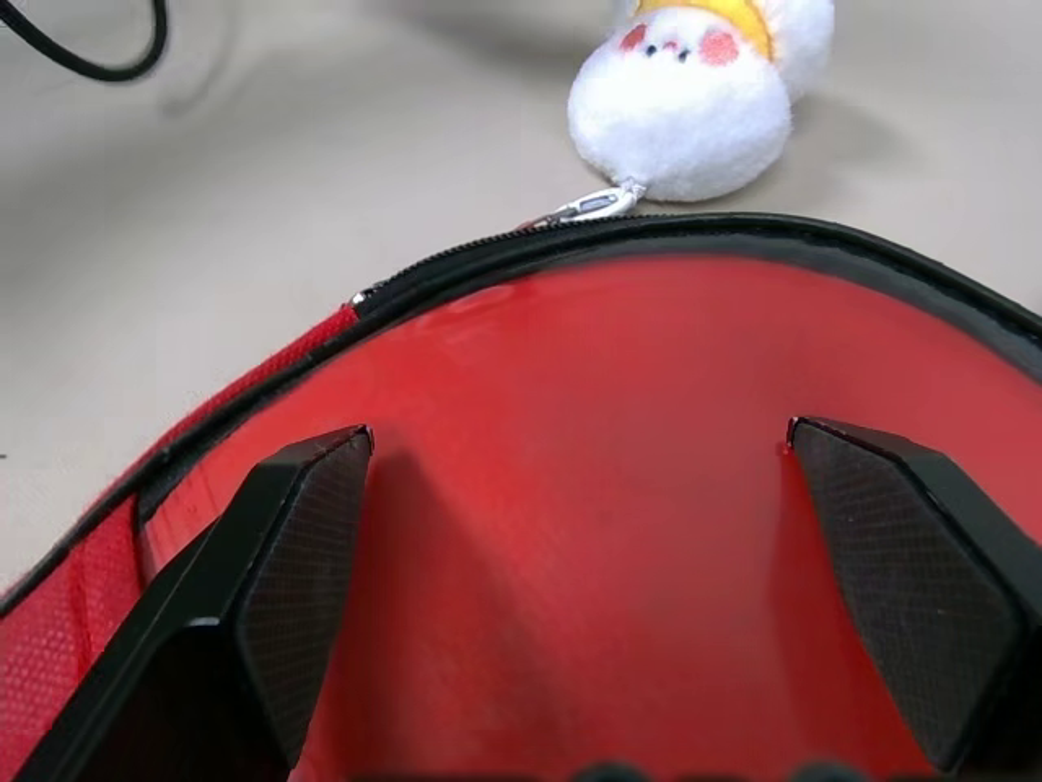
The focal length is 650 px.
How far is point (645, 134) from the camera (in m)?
0.16
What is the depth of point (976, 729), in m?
0.06
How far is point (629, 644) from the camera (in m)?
0.09
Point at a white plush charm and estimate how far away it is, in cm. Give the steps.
Location: (681, 101)
Edges: (570, 101), (792, 101)
Size in the image = 792 - 570 = 222 px
Actual size ≈ 5.6 cm
Depth = focal length · actual size / size in the image = 650 · 5.6 / 222 = 16.4 cm
